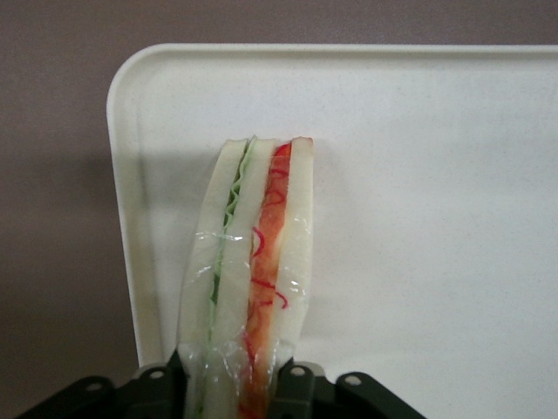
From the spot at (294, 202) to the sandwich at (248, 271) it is 38 millimeters.
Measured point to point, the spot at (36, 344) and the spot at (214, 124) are 185 millimeters apart.
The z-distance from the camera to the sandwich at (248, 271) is 131 millimeters.
